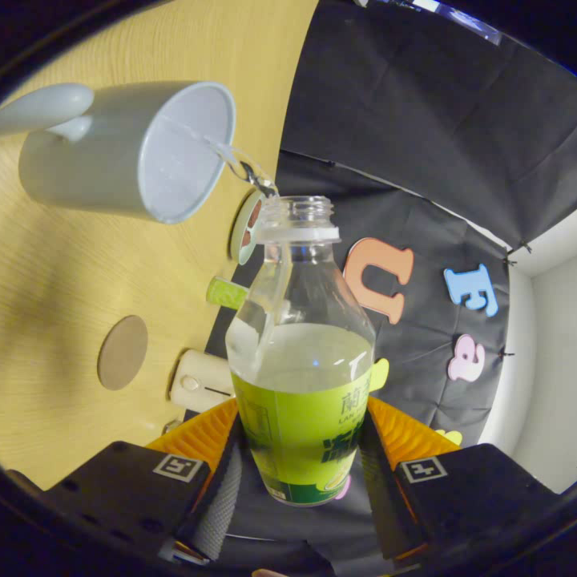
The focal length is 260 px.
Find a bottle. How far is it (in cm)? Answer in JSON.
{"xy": [301, 333], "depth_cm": 9.5}
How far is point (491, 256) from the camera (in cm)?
114.0
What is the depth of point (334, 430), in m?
0.097
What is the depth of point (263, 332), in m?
0.096
